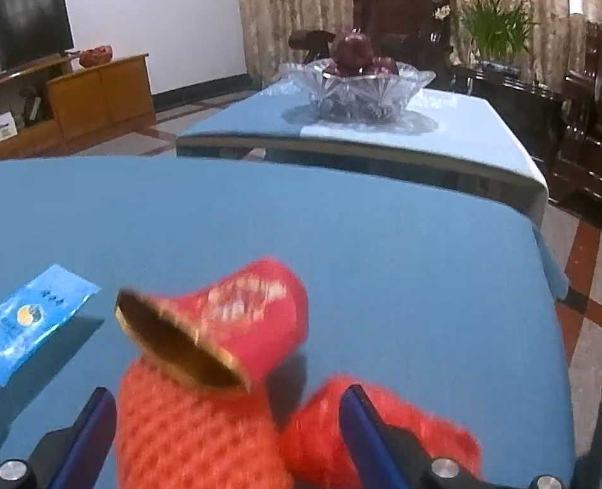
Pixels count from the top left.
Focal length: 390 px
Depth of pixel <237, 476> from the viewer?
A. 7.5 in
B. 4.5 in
B
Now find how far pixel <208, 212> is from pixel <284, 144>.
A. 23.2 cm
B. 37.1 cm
A
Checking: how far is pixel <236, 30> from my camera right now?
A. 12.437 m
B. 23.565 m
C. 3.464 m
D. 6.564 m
C
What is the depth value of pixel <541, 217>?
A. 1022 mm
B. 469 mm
B
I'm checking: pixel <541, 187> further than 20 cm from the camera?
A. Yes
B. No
A
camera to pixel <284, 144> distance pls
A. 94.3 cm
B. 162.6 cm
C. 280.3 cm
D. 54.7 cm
D
